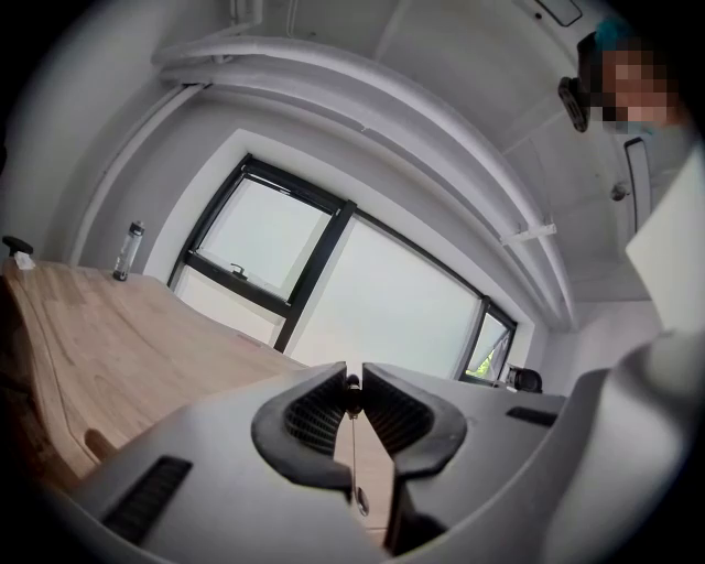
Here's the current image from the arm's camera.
Comparing the spot at pixel (236, 243) and the spot at pixel (247, 378), the smaller distance from the camera belongs to the spot at pixel (247, 378).
The camera is separated from the spot at pixel (307, 315) by 1153 millimeters.
Of the pair the spot at pixel (237, 215) and the spot at pixel (433, 354), the one farther out is the spot at pixel (433, 354).
Comparing the spot at pixel (346, 231) with the spot at pixel (481, 393), the object at greater depth is the spot at pixel (346, 231).
The 3D distance between the spot at pixel (247, 378) and the spot at pixel (433, 354) comes to 1518 millimeters.
The direct distance between the spot at pixel (237, 215) and the spot at pixel (236, 243) works out to 225 millimeters.
